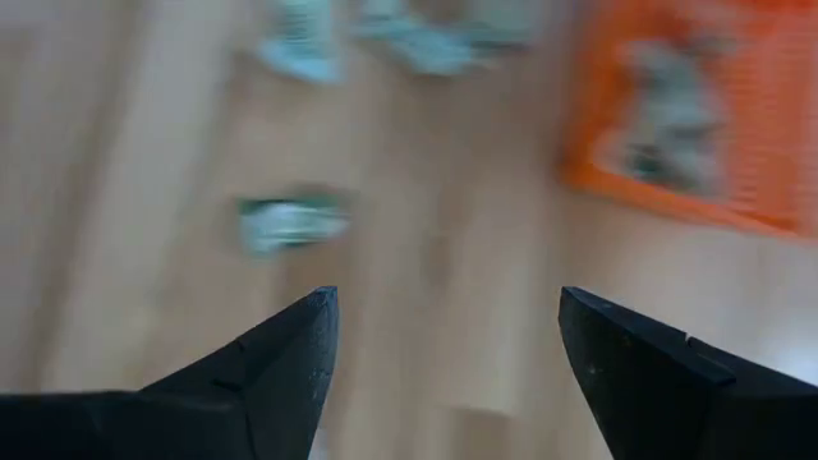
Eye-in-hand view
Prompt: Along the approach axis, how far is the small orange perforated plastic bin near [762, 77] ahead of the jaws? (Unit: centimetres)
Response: roughly 15.6cm

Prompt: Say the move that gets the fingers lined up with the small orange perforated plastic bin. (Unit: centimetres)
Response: 19.0cm right; 5.6cm up

